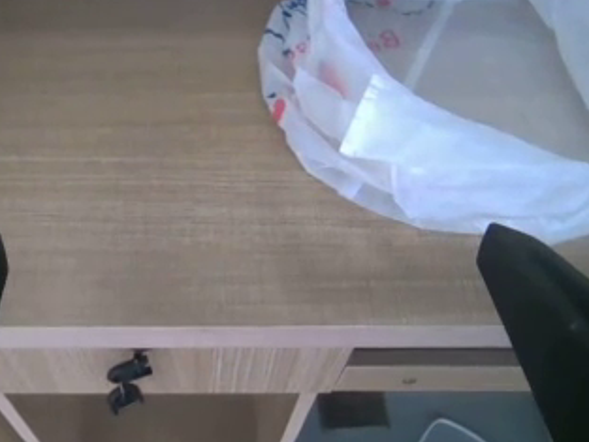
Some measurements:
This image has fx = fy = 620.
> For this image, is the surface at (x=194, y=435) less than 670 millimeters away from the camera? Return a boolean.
False
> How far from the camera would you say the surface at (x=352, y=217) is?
409 millimeters
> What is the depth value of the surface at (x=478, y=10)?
553 millimeters
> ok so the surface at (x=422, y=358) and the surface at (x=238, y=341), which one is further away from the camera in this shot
The surface at (x=422, y=358)
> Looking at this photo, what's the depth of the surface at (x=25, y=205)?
375 millimeters
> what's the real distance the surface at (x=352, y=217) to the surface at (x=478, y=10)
247 millimeters
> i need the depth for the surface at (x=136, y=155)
414 millimeters
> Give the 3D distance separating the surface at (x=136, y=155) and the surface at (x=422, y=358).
241 millimeters
